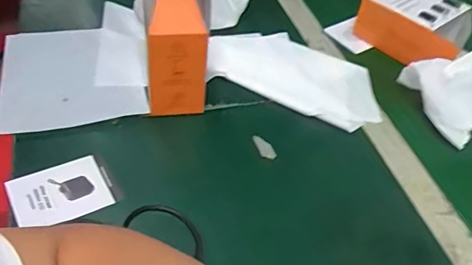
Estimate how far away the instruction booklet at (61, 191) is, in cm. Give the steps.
Edge pixels: (11, 210), (110, 178)
Real size ~ 10.2 cm
Size in pixels = sqrt((110 - 11)**2 + (210 - 178)**2) = 104 px
Focal length ~ 460 px
Depth = focal length * real size / size in pixels = 460 * 10.2 / 104 = 45.1 cm
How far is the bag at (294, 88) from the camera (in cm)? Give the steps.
Edge pixels: (208, 46), (380, 109)
Real size ~ 23.8 cm
Size in pixels = sqrt((380 - 208)**2 + (109 - 46)**2) = 183 px
Depth = focal length * real size / size in pixels = 460 * 23.8 / 183 = 59.8 cm
